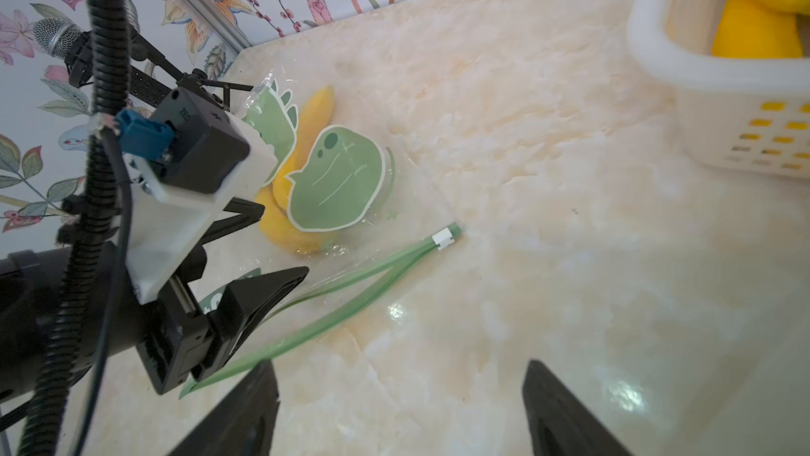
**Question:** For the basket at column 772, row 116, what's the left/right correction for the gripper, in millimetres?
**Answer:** right by 162

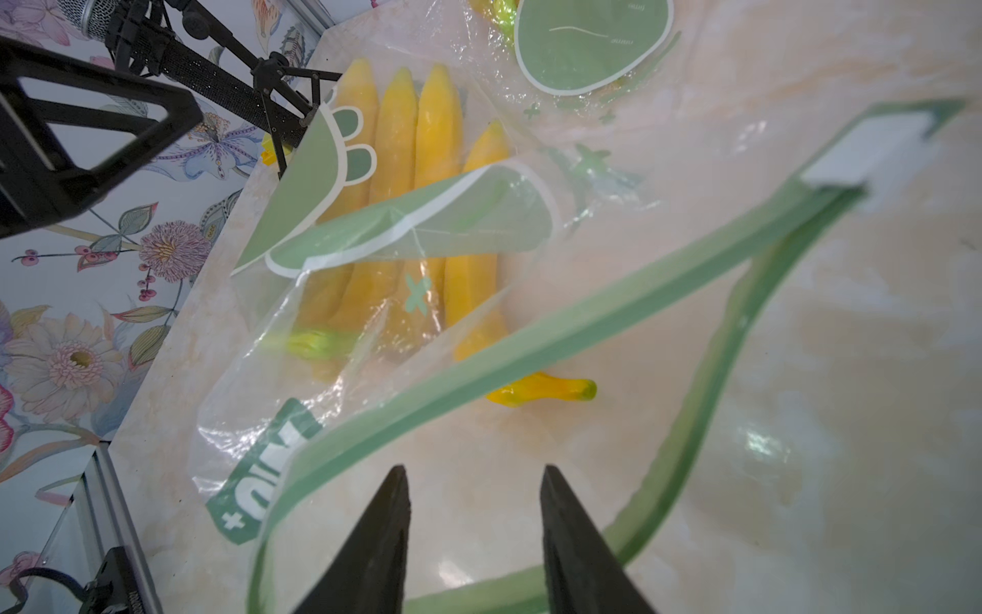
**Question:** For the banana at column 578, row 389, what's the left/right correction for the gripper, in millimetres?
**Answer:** right by 51

